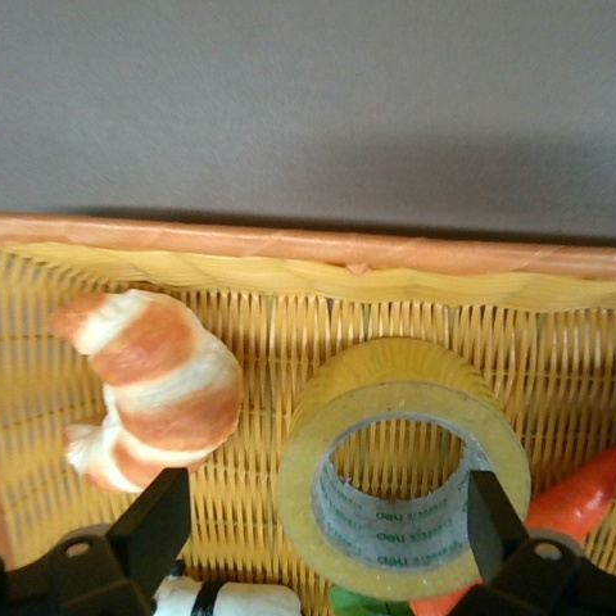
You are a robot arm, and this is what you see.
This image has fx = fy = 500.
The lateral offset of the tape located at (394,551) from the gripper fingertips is 0.03 m right.
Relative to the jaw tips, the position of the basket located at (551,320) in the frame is higher.
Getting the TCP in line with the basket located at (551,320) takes 0.10 m right and 0.05 m up.
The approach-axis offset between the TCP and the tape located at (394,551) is 0.07 m.
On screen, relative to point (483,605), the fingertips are higher.
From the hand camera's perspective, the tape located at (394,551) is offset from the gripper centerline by 0.06 m down.
